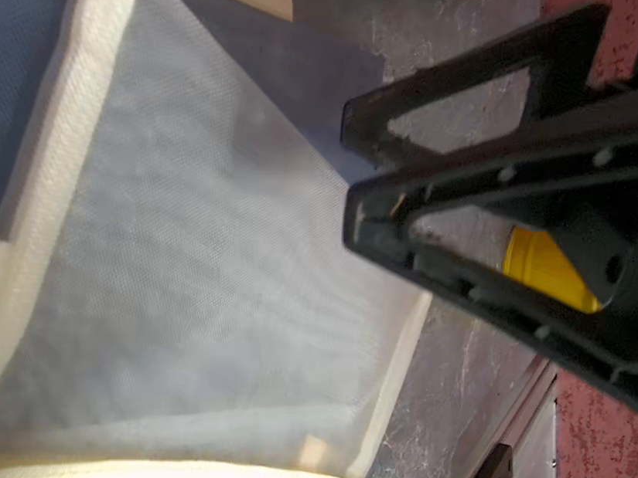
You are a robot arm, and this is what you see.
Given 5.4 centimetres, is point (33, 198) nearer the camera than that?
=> no
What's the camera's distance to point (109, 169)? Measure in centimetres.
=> 11.3 centimetres
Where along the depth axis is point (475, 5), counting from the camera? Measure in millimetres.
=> 419 millimetres
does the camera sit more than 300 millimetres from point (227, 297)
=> no
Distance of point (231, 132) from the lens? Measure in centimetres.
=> 14.9 centimetres
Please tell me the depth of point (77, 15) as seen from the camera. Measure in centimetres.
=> 10.0 centimetres
